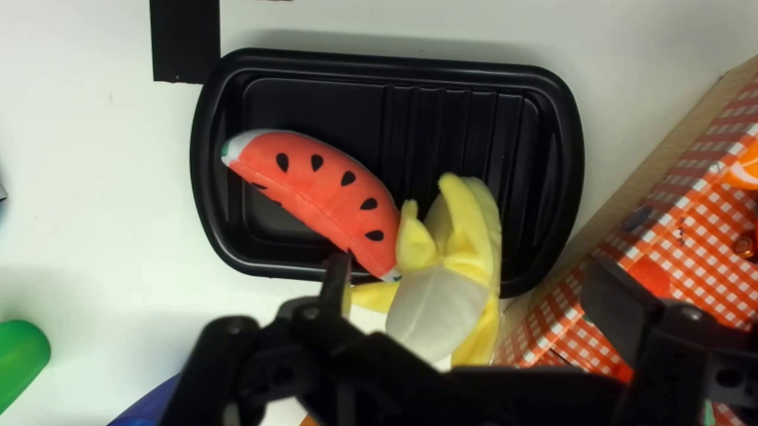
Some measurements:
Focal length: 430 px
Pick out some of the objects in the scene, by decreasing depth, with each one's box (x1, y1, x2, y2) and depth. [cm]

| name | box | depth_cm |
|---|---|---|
| green plastic object | [0, 320, 51, 414] | 34.9 |
| black plastic tray | [190, 49, 584, 298] | 29.9 |
| orange plush toy | [221, 130, 400, 282] | 27.3 |
| plush banana toy | [352, 173, 502, 366] | 24.3 |

